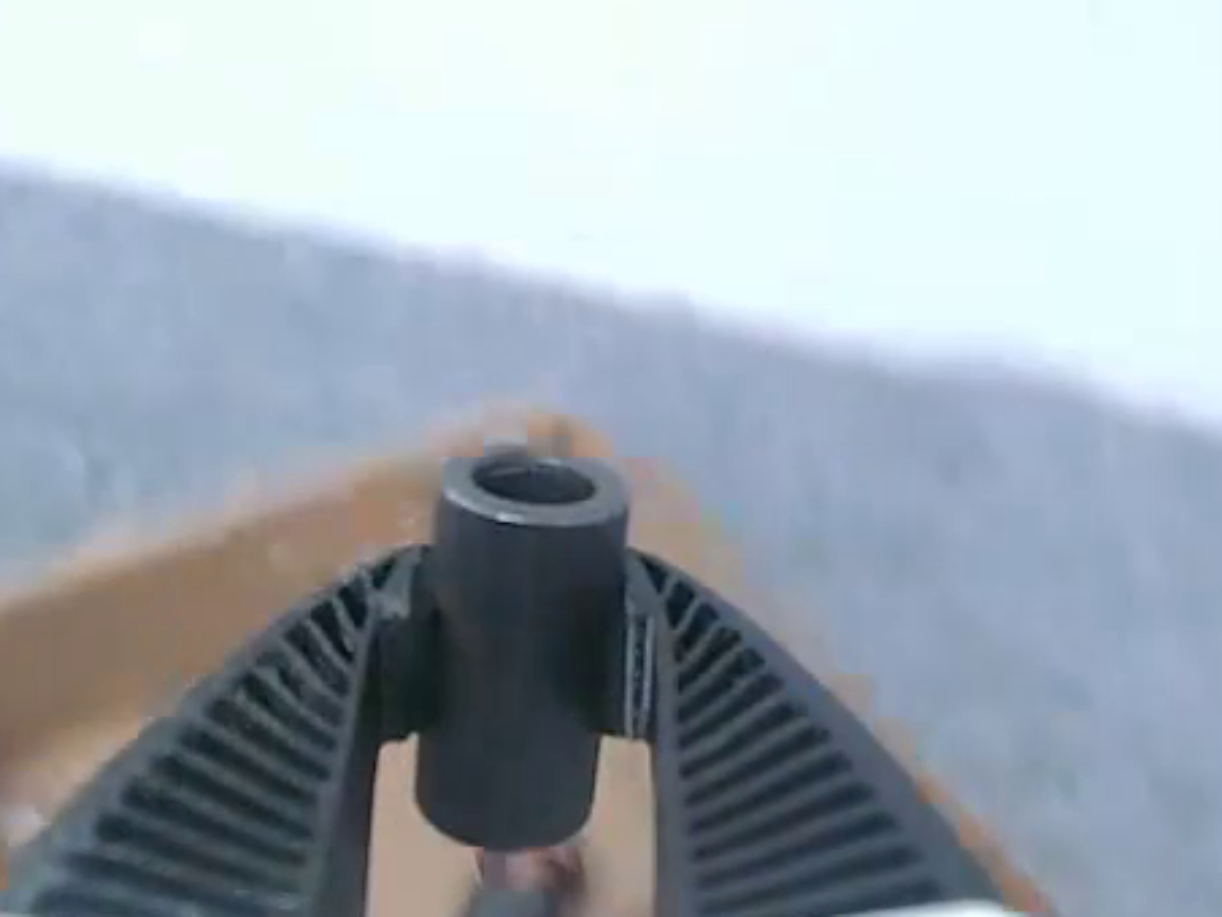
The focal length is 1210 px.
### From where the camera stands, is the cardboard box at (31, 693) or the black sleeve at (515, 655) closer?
The black sleeve

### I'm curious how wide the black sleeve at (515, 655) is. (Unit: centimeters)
1.7 cm

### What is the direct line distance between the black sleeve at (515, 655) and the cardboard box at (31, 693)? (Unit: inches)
5.7 in

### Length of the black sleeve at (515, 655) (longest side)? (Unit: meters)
0.039 m

